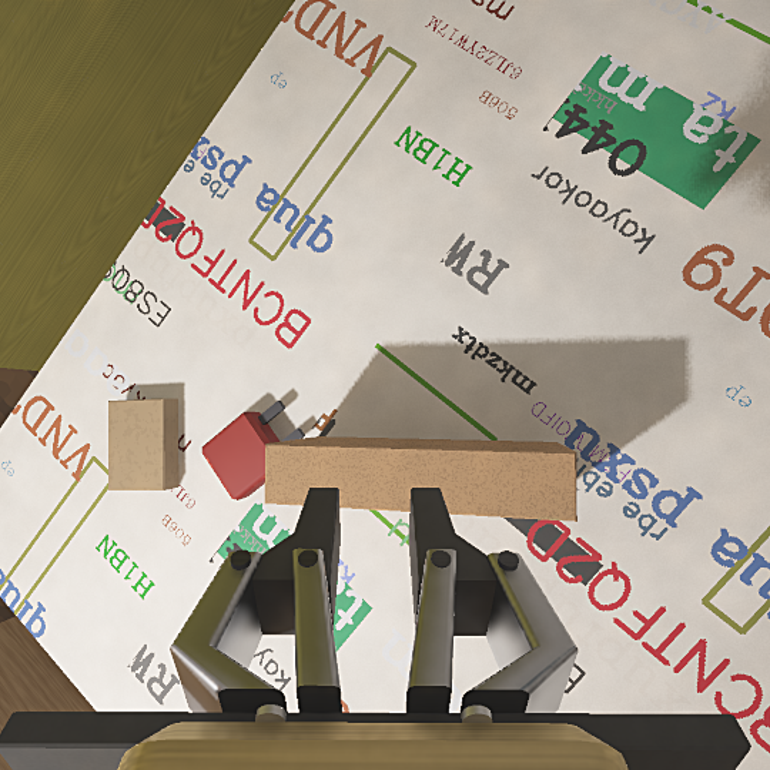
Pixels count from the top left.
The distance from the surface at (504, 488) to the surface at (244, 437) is 16.7 centimetres.
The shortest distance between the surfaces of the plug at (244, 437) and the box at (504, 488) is 0.5 centimetres.
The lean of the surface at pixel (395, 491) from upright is 90 deg.
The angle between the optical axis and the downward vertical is 13 deg.
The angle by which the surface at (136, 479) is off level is 0 deg.
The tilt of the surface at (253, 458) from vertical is 90 deg.
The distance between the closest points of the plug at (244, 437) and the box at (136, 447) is 2.8 centimetres.
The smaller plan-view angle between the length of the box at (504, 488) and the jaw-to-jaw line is 0 deg.
